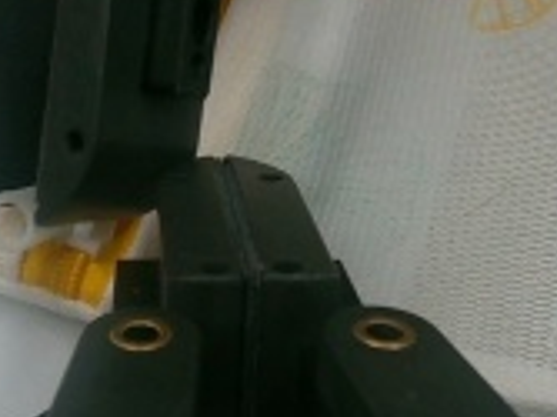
Assess if the point at (478,255) is at a larger distance from the camera than the point at (258,408). (Y/N)
Y.

Find the distance between the point at (405,75) and the camera. A rough figure will do. Reply in plain English.
Measured from the camera, the point at (405,75) is 0.13 metres away.

How far away does the point at (458,108) sit from the point where this was shot? A rough figure will do. Reply in plain English.
The camera sees the point at (458,108) at a depth of 0.13 metres.

What's the distance to the point at (18,295) from the camera position? A rough figure will do. Reply in plain English.
From the viewpoint of this photo, the point at (18,295) is 0.11 metres away.

So is the point at (51,38) further from the camera than 0.19 metres, would you say? (Y/N)
N.

Find the distance between the point at (301,48) and the camera. A rough figure will do. Reply in plain English.
The point at (301,48) lies at roughly 0.13 metres from the camera.

